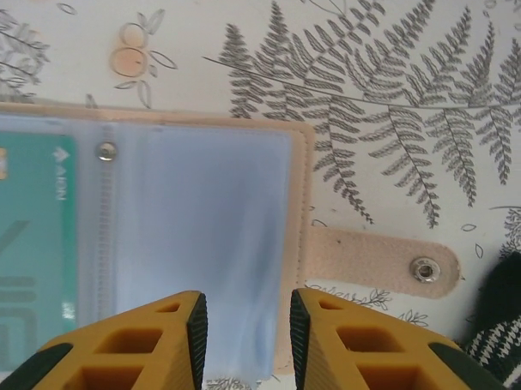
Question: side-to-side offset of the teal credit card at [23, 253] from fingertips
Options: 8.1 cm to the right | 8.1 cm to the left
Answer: 8.1 cm to the left

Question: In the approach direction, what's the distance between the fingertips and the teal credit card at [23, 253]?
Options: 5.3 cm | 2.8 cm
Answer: 2.8 cm

